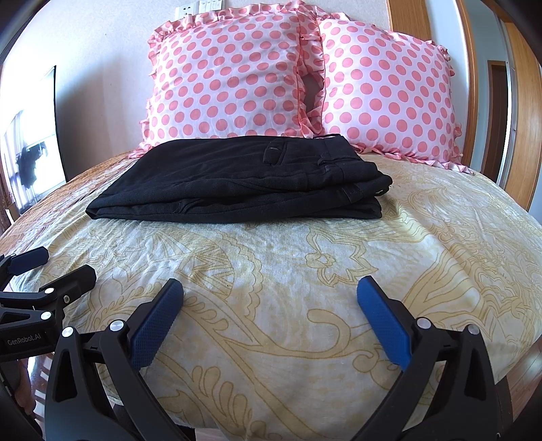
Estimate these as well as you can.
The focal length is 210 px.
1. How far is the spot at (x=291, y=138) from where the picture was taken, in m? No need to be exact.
Seen from the camera, the spot at (x=291, y=138) lies at a depth of 0.33 meters.
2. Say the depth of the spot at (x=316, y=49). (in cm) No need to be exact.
Along the camera's viewing axis, the spot at (x=316, y=49) is 39 centimeters out.
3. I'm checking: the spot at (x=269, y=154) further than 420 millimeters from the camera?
No
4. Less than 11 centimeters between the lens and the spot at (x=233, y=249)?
No
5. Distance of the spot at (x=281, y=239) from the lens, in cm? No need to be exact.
The spot at (x=281, y=239) sits 16 centimeters from the camera.
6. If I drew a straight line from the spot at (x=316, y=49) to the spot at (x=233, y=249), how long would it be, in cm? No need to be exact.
The spot at (x=316, y=49) and the spot at (x=233, y=249) sit about 55 centimeters from each other.
